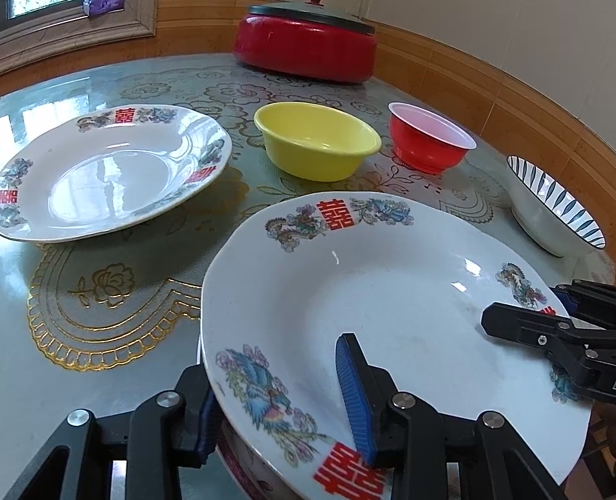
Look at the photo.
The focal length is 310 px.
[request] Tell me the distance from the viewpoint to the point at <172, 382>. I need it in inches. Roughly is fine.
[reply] approximately 5 in
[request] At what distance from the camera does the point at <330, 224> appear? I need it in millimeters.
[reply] approximately 178 mm
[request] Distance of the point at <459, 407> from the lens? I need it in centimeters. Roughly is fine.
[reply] approximately 12 cm
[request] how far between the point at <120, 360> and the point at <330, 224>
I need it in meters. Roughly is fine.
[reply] approximately 0.14 m
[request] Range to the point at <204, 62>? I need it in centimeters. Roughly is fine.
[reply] approximately 57 cm
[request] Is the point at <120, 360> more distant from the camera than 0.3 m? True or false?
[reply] false
